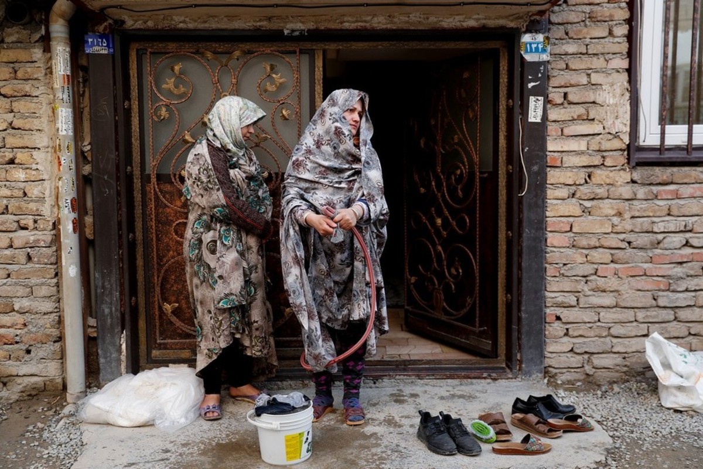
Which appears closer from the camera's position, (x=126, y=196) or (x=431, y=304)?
(x=126, y=196)

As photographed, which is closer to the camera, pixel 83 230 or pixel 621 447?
pixel 621 447

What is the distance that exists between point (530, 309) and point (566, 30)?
6.07 ft

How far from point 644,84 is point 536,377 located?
2098 mm

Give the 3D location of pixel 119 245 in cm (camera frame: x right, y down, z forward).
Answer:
(-153, 8, 443)

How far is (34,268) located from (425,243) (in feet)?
9.58

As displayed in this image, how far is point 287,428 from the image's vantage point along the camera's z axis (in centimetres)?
341

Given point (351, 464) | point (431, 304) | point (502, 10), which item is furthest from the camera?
point (431, 304)

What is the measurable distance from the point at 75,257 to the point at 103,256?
0.18 metres

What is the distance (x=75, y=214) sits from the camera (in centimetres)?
430

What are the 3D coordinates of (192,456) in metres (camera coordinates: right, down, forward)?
(-0.85, 1.19, 3.62)

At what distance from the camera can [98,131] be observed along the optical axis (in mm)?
4336

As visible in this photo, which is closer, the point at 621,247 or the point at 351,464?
the point at 351,464

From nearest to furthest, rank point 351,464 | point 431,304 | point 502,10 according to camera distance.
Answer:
point 351,464 < point 502,10 < point 431,304

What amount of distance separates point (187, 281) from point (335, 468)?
158 centimetres

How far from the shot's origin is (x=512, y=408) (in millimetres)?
4152

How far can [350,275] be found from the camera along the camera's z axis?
3.96m

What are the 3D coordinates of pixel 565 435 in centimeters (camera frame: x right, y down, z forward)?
(122, 114, 383)

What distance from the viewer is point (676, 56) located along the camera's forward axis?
14.9ft

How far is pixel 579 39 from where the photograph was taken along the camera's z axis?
4391 mm

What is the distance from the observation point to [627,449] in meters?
3.73

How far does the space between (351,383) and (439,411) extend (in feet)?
1.83

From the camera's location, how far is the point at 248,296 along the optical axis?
13.2 feet
